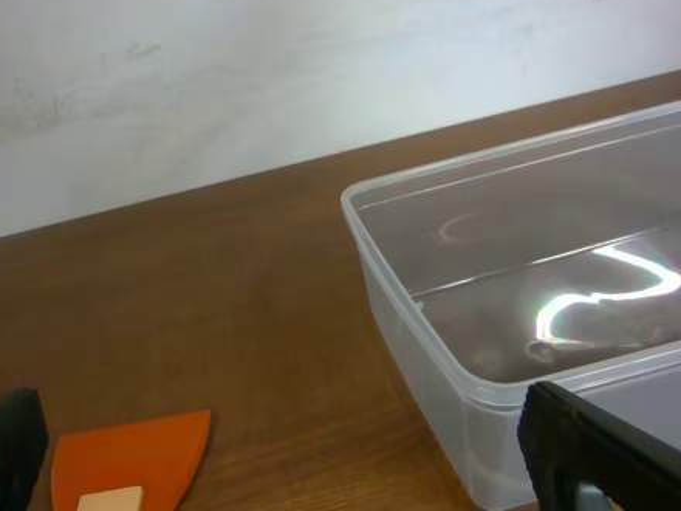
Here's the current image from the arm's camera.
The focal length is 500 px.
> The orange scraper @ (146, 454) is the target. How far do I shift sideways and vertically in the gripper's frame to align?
left: 8.1 cm, down: 17.1 cm
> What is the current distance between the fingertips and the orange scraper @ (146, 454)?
23.2 cm
